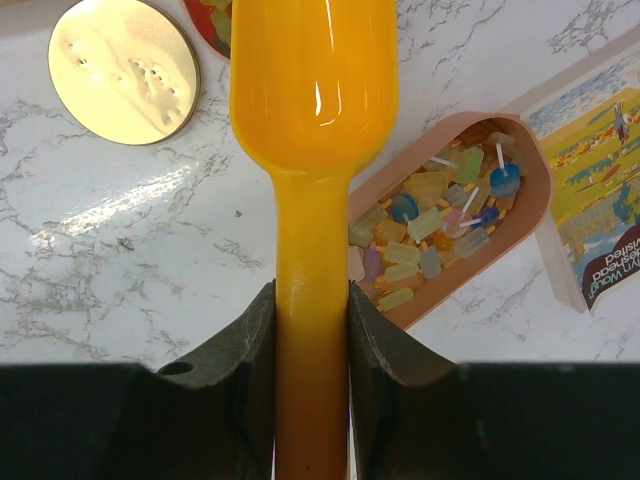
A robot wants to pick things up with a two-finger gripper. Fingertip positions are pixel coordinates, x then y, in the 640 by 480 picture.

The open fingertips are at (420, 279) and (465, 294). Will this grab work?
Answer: No

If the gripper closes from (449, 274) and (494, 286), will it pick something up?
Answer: No

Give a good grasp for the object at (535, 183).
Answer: [[421, 125], [458, 203]]

